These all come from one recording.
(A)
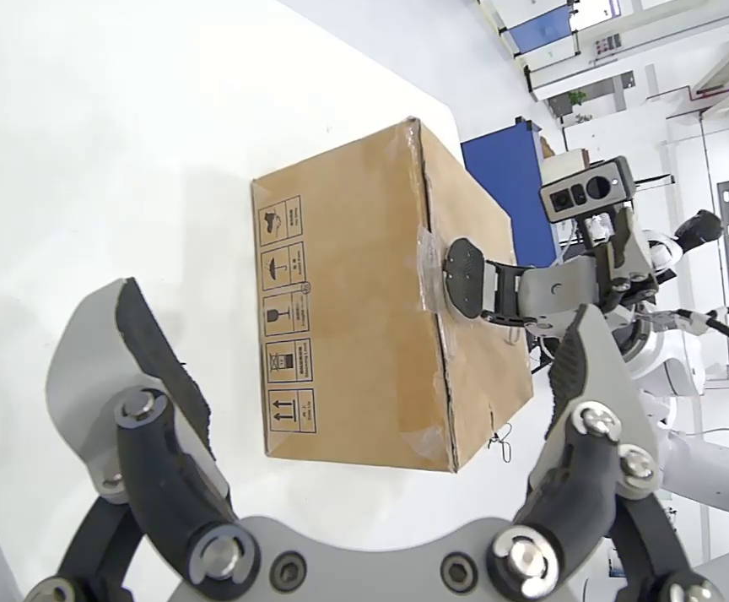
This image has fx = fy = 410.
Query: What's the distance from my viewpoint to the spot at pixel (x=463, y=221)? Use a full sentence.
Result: Measured from the camera, the spot at pixel (x=463, y=221) is 0.339 m away.
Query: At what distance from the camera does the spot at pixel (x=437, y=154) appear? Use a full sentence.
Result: Along the camera's viewing axis, the spot at pixel (x=437, y=154) is 0.304 m out.
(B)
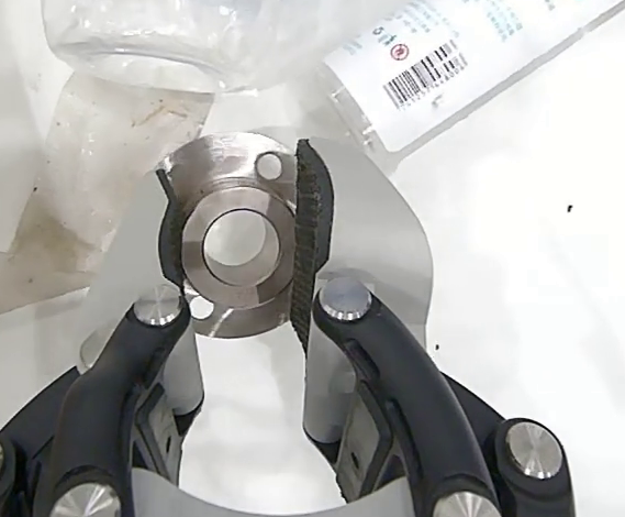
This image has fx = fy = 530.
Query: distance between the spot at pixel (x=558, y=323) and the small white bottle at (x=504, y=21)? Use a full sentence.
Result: A straight line from the spot at pixel (x=558, y=323) to the small white bottle at (x=504, y=21) would be 0.102 m long.
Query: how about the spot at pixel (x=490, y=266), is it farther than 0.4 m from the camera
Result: no
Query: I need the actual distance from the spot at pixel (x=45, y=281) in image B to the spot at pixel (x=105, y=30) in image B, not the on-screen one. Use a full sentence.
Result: The Euclidean distance from the spot at pixel (x=45, y=281) in image B to the spot at pixel (x=105, y=30) in image B measures 0.103 m.
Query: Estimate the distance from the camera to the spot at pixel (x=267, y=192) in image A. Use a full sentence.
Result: Measured from the camera, the spot at pixel (x=267, y=192) in image A is 0.347 m away.
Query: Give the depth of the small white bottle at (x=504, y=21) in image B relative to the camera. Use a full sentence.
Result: From the look of it, the small white bottle at (x=504, y=21) in image B is 0.128 m from the camera.
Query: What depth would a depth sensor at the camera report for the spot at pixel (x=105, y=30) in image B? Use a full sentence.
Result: Relative to the camera, the spot at pixel (x=105, y=30) in image B sits at a depth of 0.118 m.
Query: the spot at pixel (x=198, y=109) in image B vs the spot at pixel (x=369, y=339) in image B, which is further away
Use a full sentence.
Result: Measured from the camera, the farther of the spot at pixel (x=198, y=109) in image B and the spot at pixel (x=369, y=339) in image B is the spot at pixel (x=198, y=109) in image B.
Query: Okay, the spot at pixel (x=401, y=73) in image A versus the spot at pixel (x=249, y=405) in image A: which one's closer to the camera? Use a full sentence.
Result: Between the spot at pixel (x=401, y=73) in image A and the spot at pixel (x=249, y=405) in image A, the one more in the foreground is the spot at pixel (x=249, y=405) in image A.
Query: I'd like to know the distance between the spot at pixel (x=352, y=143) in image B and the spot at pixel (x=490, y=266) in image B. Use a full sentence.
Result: A string stretched from the spot at pixel (x=352, y=143) in image B to the spot at pixel (x=490, y=266) in image B would measure 0.062 m.
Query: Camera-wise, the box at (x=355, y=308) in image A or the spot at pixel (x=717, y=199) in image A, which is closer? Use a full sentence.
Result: In the depth comparison of the box at (x=355, y=308) in image A and the spot at pixel (x=717, y=199) in image A, the closer one is the box at (x=355, y=308) in image A.
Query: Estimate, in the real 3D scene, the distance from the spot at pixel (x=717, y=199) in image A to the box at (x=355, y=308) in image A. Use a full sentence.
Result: Measured point to point, the spot at pixel (x=717, y=199) in image A and the box at (x=355, y=308) in image A are 7.532 m apart.
